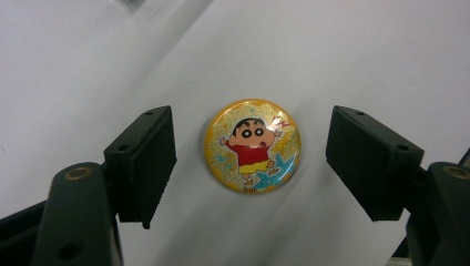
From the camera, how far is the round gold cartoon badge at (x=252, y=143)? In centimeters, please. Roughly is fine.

about 11cm

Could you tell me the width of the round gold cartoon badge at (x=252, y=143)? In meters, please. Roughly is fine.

about 0.04m

